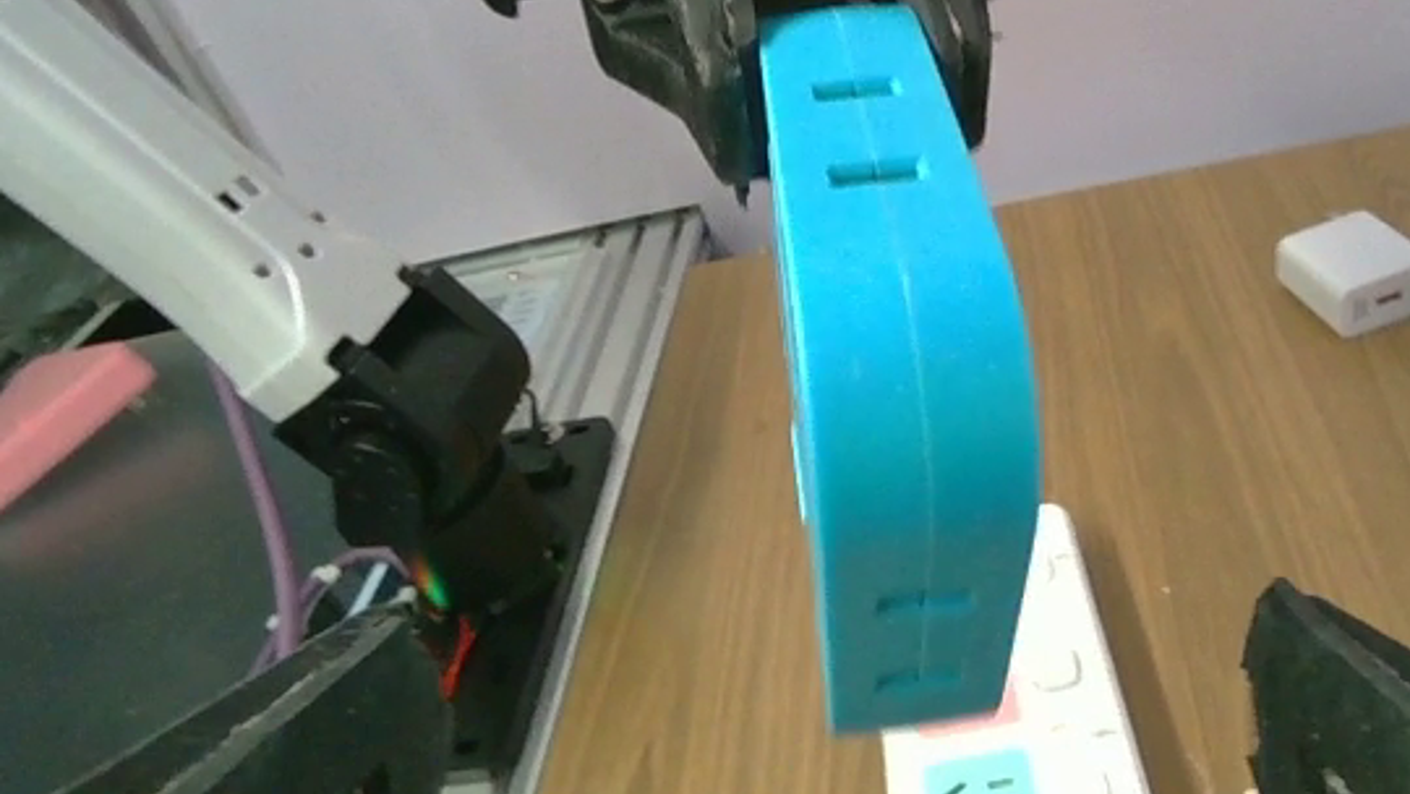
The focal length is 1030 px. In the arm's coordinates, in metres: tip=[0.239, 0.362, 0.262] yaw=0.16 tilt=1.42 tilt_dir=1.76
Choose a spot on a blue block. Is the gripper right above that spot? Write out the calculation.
Blue block: pixel (902, 304)
Where the gripper would land: (846, 665)
Offset right in the image: about 0.012 m
Offset up in the image: about 0.002 m
Image right, in the arm's axes = (cos(yaw), sin(yaw)) = (cos(0.16), sin(0.16)) = (0.987, 0.159)
Image up, in the arm's axes = (-sin(yaw), cos(yaw)) = (-0.159, 0.987)
Move = offset right * image right + offset up * image up = 0.012 * (0.987, 0.159) + 0.002 * (-0.159, 0.987) = (0.012, 0.004) m
New position = tip + move = (0.239, 0.362) + (0.012, 0.004) = (0.251, 0.366) m
Length of the move = sqrt(0.012^2 + 0.004^2) = 0.013 m
Lined up (within 0.02 m)? 0.013 < 0.02, so yes
